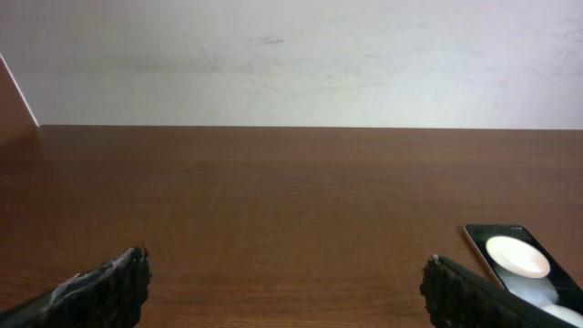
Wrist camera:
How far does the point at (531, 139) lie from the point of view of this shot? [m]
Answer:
0.570 metres
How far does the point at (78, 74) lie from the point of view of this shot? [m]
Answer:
0.572 metres
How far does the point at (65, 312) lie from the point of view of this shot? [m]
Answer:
0.062 metres
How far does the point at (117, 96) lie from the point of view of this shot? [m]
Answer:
0.594 metres
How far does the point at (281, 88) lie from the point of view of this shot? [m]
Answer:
0.583 metres
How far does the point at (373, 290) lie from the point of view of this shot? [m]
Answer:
0.285 metres
